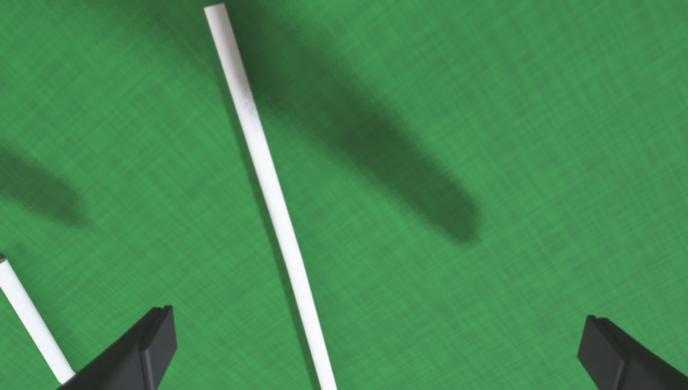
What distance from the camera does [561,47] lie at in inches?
4.14

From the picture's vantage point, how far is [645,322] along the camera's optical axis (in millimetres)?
133

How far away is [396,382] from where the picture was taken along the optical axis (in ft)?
0.467

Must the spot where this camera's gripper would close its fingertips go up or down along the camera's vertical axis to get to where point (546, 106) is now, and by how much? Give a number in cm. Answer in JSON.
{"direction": "up", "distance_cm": 5.1}

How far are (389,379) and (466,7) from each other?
102mm

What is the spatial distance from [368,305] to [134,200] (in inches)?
2.61

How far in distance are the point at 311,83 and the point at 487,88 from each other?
3.9 cm

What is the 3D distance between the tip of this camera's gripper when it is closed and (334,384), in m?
0.039

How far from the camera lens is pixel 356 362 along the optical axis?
0.140 m

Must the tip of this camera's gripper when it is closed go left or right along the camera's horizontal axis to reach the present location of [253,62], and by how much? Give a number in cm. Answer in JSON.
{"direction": "left", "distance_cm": 2.8}

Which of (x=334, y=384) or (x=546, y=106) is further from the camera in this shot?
(x=334, y=384)

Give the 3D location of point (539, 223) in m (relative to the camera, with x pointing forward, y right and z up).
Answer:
(0.122, 0.049, -0.007)

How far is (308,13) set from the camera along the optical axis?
4.06 inches

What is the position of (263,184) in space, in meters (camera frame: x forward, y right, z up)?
(0.114, -0.019, 0.002)

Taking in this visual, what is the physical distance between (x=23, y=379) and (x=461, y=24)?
15.6 cm

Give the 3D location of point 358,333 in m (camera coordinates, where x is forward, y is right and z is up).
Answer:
(0.136, 0.004, -0.039)

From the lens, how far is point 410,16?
0.103m

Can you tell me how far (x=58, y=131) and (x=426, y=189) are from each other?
0.289 ft

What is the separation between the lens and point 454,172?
0.383ft

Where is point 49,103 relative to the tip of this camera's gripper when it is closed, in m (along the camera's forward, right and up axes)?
(0.001, -0.076, 0.052)

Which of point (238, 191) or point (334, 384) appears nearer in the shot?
point (238, 191)

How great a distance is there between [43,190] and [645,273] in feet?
0.506

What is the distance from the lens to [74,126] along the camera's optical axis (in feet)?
0.373

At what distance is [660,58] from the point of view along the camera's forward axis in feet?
0.347
